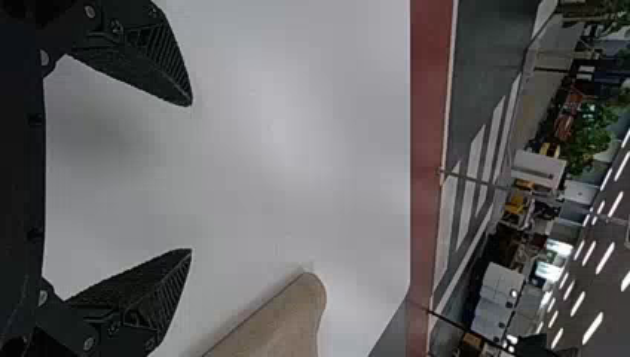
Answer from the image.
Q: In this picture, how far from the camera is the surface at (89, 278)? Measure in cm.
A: Around 20.6 cm
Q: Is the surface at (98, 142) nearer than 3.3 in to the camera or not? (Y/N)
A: N
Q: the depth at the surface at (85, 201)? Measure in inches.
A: Around 7.5 in
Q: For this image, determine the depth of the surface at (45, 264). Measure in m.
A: Around 0.184 m
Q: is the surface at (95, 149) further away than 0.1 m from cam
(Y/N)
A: Y
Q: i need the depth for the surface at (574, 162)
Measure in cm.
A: Around 759.8 cm
